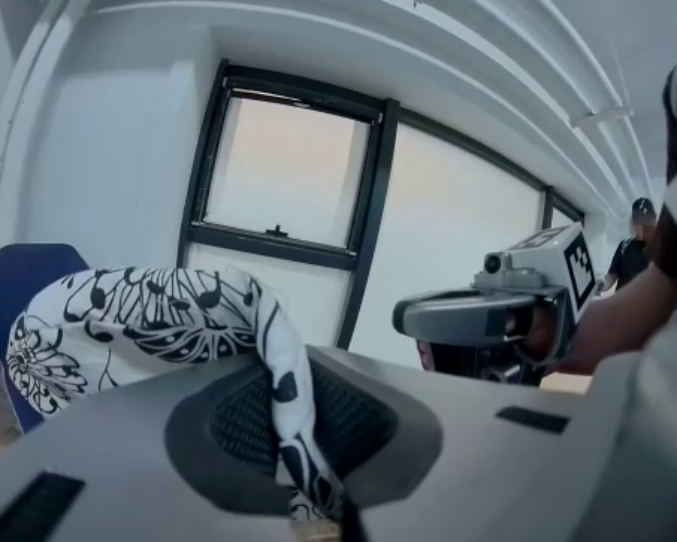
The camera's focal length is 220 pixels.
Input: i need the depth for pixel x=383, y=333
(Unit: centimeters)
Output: roughly 139.0 cm
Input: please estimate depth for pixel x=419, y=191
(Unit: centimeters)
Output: roughly 123.5 cm
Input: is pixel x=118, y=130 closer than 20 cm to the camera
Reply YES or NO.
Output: NO
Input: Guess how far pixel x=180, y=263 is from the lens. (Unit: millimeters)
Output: roughly 923 mm
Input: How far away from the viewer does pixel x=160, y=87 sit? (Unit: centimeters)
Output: roughly 50.6 cm
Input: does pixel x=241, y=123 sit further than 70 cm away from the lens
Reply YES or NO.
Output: YES
